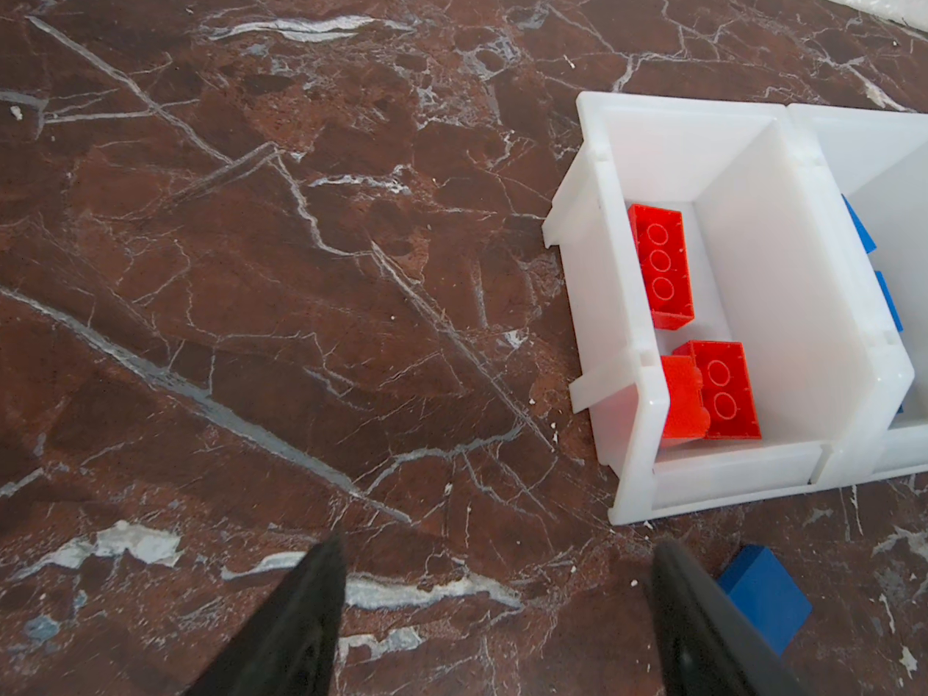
If you push the studs-up blue brick at (756, 579) sideways from its left side, as seen from the camera, does it move toward the gripper or away from the gripper?
Answer: away from the gripper
Suppose a fan blew on the studs-up blue brick at (756, 579) from the side that faces the centre of the picture. Which way would it get pushed, left or right?
Answer: right
